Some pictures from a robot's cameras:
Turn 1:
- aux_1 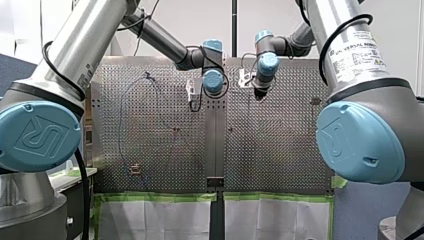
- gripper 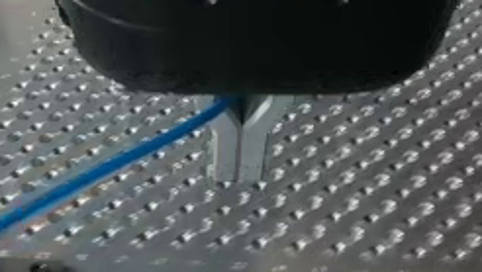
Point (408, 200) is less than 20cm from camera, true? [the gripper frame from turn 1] No
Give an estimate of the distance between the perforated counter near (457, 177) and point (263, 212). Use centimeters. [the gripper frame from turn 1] Around 11.7cm
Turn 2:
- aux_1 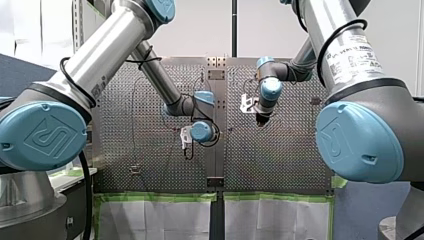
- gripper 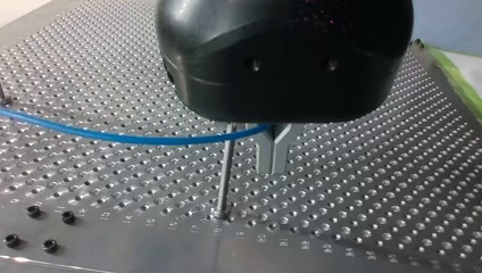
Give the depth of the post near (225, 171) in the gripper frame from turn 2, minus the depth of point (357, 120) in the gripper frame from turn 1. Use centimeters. -9.4cm
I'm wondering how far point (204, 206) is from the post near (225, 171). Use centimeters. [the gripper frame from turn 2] Around 5.8cm
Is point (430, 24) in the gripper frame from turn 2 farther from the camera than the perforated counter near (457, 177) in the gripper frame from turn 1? Yes
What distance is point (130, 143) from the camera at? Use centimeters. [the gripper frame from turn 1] Around 36.1cm
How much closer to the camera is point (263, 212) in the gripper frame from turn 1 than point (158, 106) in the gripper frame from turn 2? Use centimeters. 12.8cm
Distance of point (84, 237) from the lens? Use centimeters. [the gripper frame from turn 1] Around 30.9cm
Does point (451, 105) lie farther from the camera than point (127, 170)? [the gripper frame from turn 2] Yes
